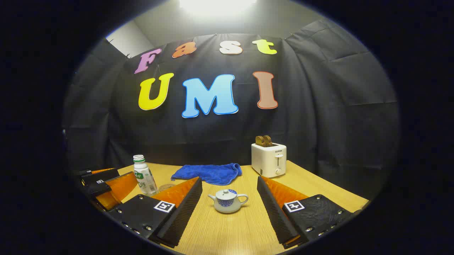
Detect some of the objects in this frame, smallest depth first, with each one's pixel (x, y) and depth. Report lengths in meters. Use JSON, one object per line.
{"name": "white blue teapot", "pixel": [225, 200], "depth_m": 0.229}
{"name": "white plastic bottle", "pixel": [147, 184], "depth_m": 0.233}
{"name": "white toaster", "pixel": [270, 162], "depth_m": 0.435}
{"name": "blue towel", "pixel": [223, 175], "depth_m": 0.494}
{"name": "yellow letter U", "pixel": [145, 103], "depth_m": 0.630}
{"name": "blue letter M", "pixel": [220, 89], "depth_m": 0.670}
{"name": "brown letter I", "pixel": [267, 101], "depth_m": 0.711}

